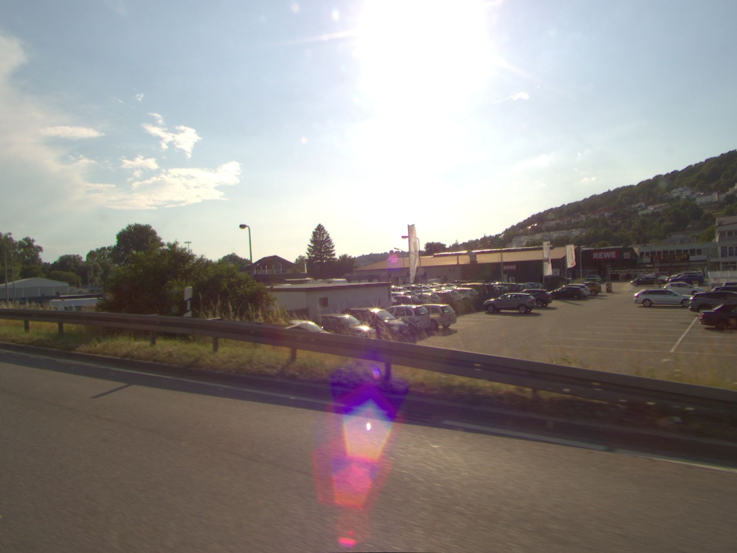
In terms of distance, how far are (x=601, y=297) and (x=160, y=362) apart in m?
57.0

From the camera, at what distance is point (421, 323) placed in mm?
25870

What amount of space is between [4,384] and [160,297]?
6145mm

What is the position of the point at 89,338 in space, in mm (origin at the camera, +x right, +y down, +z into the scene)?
(-6978, 1504, 11525)

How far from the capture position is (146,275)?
14.2m

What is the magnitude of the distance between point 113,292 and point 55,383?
7.50m

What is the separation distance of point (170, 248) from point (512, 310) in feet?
96.2

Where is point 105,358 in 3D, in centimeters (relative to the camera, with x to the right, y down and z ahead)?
(-512, 153, 895)

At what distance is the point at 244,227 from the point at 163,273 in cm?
1059

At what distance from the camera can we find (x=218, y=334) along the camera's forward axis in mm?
8084

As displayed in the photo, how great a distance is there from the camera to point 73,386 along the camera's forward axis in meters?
6.91

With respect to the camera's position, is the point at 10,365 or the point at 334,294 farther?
the point at 334,294

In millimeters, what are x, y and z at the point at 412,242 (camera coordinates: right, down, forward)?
(3228, -2355, 32820)

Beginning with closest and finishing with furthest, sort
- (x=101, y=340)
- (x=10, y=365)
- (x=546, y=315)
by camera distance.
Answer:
1. (x=10, y=365)
2. (x=101, y=340)
3. (x=546, y=315)

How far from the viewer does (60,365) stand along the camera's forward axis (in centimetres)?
883

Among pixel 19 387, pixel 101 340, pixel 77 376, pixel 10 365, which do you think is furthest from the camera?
pixel 101 340

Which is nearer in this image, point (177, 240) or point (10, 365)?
point (10, 365)

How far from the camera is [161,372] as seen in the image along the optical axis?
7938 mm

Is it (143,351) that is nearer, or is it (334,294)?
(143,351)

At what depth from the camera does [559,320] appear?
31.2 metres

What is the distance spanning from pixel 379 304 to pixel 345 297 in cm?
310

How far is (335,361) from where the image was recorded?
7753 mm

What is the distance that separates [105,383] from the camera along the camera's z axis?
710cm
